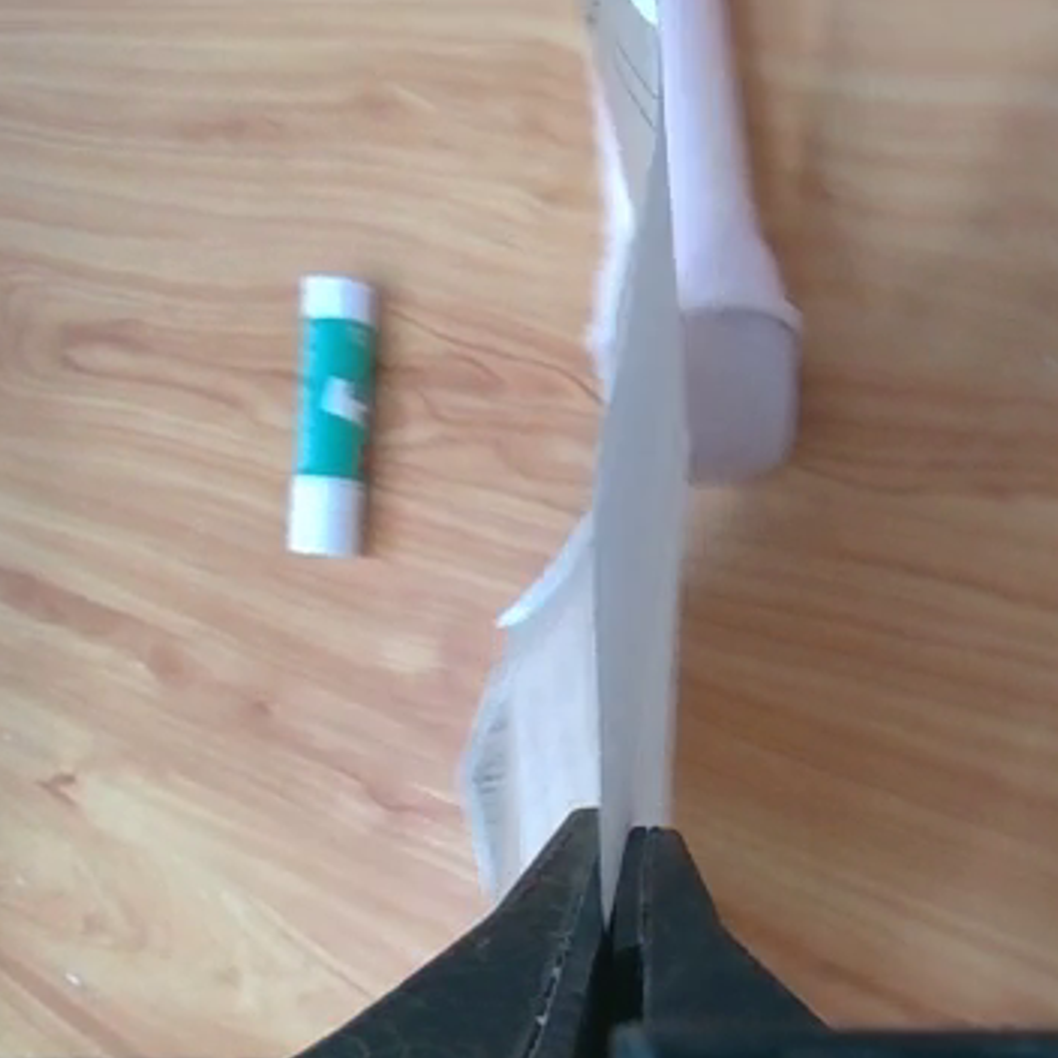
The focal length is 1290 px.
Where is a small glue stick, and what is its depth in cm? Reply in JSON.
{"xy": [338, 299], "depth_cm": 37.9}
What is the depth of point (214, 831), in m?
0.430
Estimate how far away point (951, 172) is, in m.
0.302
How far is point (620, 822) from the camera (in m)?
0.140
